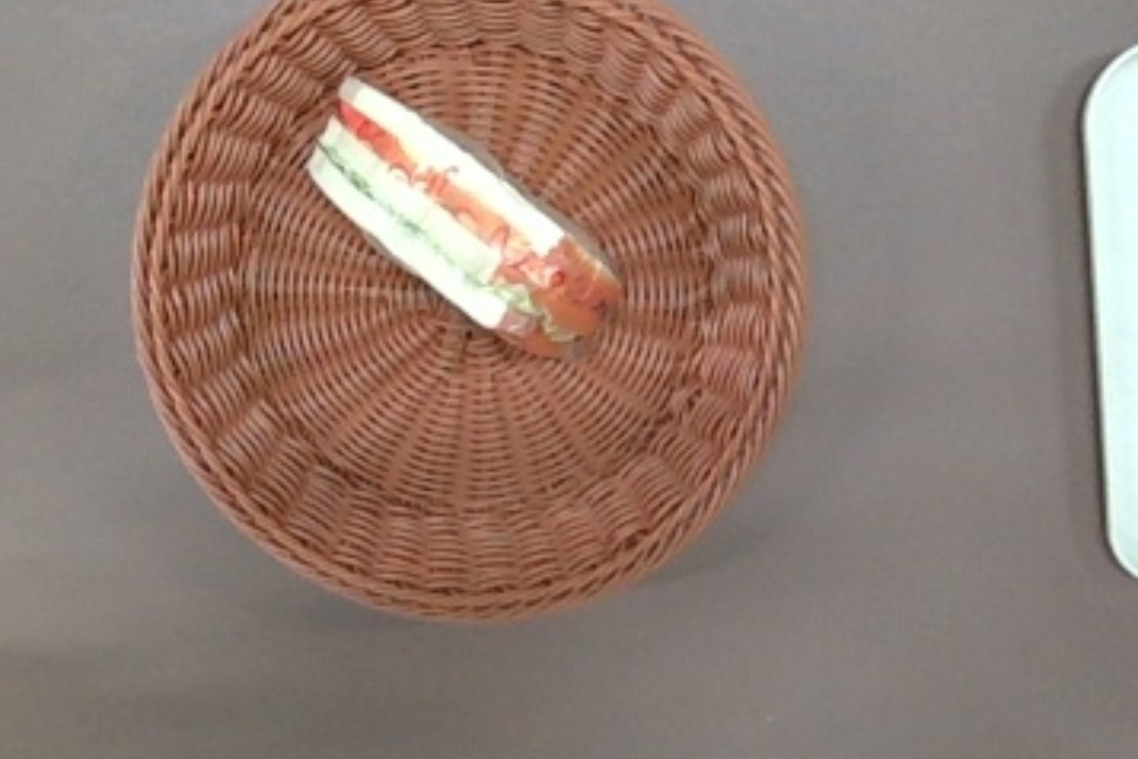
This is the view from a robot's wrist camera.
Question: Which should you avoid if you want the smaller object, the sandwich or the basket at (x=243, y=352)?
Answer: the basket

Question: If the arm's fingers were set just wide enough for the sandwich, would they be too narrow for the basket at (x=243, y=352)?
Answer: yes

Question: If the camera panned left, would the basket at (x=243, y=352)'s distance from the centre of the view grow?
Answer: no

